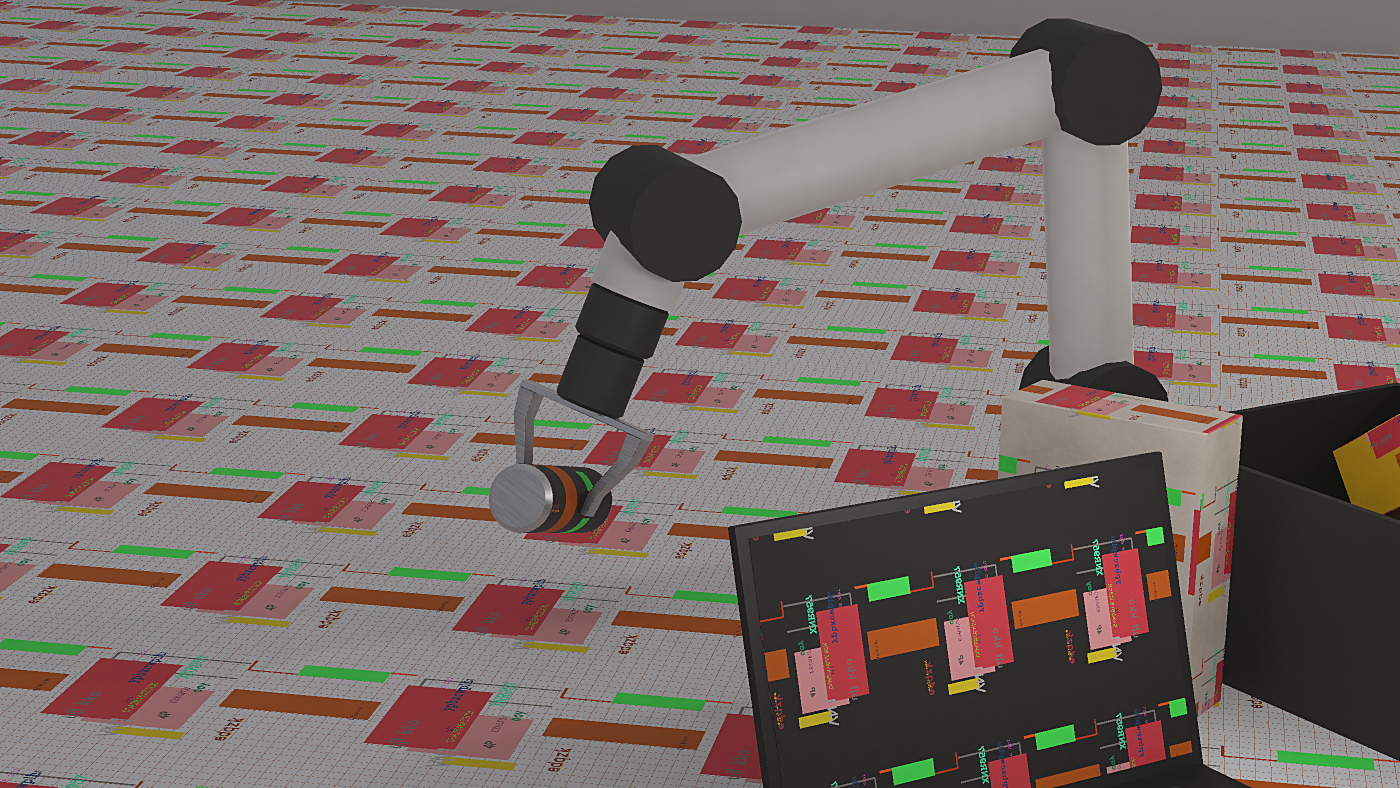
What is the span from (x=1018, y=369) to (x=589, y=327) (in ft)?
3.183

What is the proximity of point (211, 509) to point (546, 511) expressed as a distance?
0.465 m

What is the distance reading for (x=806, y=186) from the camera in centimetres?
219.2

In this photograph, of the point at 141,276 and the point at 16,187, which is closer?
the point at 141,276

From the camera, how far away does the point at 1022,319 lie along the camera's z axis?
3276 millimetres

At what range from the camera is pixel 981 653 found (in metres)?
1.848

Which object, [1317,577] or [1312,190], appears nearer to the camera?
[1317,577]

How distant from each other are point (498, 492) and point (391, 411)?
680 mm

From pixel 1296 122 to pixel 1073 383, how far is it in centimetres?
253.3

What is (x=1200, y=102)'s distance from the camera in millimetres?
4907

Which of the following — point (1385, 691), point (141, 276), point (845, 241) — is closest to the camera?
point (1385, 691)

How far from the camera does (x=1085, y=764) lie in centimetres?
188.8

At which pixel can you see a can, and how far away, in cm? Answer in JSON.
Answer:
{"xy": [545, 499], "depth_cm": 214.4}

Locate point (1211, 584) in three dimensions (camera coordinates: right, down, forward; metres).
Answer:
(0.371, 0.138, 2.039)

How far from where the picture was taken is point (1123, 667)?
1911 millimetres

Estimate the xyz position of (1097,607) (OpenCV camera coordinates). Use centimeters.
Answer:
(26.9, 14.4, 190.2)

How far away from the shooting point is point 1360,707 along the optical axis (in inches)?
79.26

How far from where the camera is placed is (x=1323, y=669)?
80.29 inches
